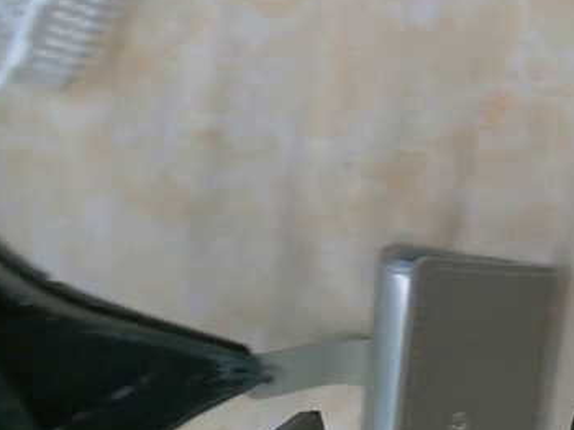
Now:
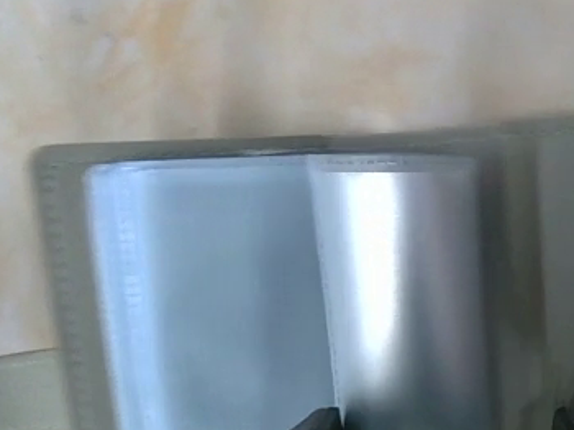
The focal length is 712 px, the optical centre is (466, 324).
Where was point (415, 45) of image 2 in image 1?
[559, 205]
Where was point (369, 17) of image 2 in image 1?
[534, 187]
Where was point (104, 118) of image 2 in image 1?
[353, 225]
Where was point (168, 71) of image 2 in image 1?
[402, 202]
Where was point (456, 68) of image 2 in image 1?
out of view
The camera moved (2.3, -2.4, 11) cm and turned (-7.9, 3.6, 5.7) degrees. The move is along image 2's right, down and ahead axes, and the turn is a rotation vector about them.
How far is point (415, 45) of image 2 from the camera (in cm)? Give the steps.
Same point in image 1: (559, 205)
Lens distortion: small
Without the rotation = (559, 205) rotated by (7.9, -3.6, -5.7) degrees = (499, 95)
Shift in x = 499 - 415 = 84 px
Pixels from centre = 499 - 466 = 33 px
Depth = (focal length · move right - pixels from centre · move ahead) / shift = (712 · 2.3 - 33 · 11) / 84 = (1637.6 - 363) / 84 = 1274.6 / 84 = 15.2 cm
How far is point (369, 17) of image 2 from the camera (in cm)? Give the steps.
Same point in image 1: (534, 187)
Lens distortion: small
Without the rotation = (534, 187) rotated by (7.9, -3.6, -5.7) degrees = (471, 78)
Shift in x = 471 - 369 = 102 px
Pixels from centre = 471 - 466 = 5 px
Depth = (focal length · move right - pixels from centre · move ahead) / shift = (712 · 2.3 - 5 · 11) / 102 = (1637.6 - 55) / 102 = 1582.6 / 102 = 15.5 cm
